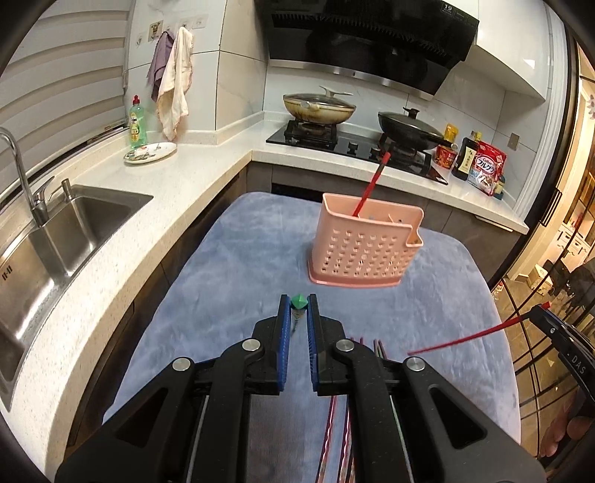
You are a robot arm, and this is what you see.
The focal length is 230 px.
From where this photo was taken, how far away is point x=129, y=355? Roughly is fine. 27 cm
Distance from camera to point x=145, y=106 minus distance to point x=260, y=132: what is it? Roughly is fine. -29 cm
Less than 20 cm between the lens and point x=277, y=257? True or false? false
